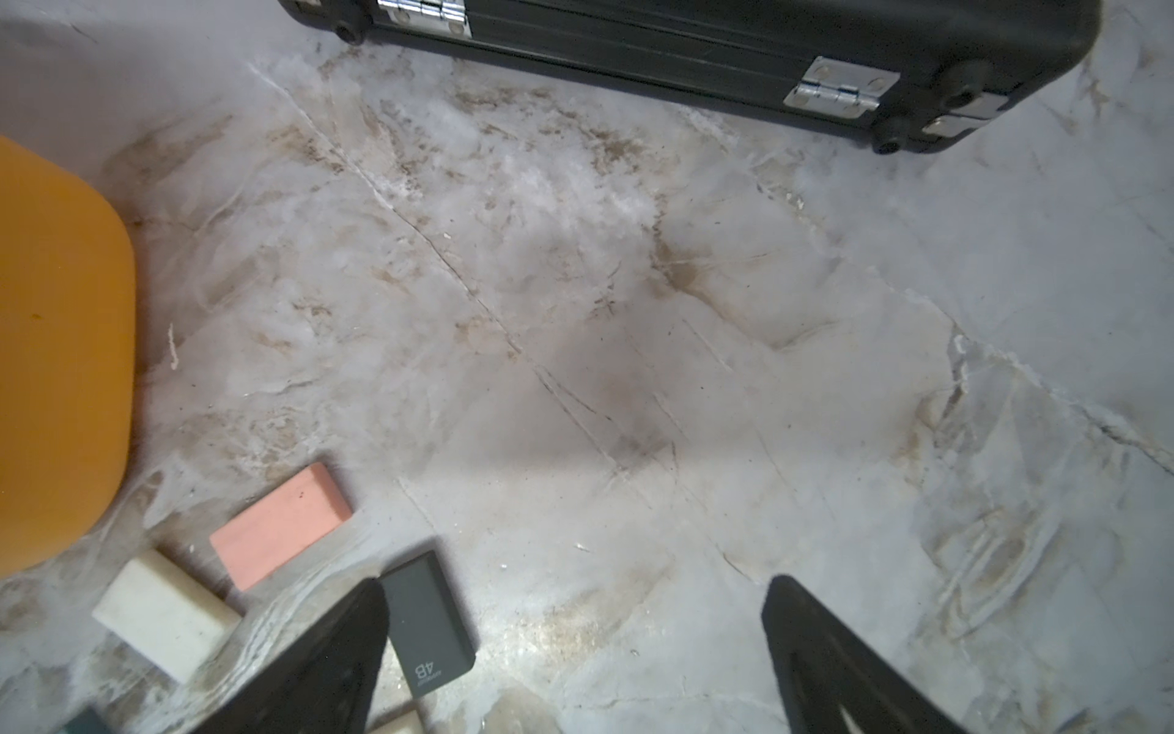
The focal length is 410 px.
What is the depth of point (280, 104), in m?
0.179
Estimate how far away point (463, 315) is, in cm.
17.8
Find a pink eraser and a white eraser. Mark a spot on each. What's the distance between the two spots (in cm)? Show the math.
Pink eraser: at (303, 508), depth: about 16.0 cm
White eraser: at (169, 618), depth: about 15.4 cm
Difference in the image plane: about 5.9 cm
Depth difference = 16.0 - 15.4 = 0.6 cm
Total distance = sqrt(difference in the image plane^2 + depth difference^2) = sqrt(5.9^2 + 0.6^2) = 5.9 cm
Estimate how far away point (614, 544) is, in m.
0.175
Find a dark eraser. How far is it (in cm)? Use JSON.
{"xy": [425, 628], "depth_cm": 15.9}
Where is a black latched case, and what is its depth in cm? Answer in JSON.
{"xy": [899, 74], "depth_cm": 15.0}
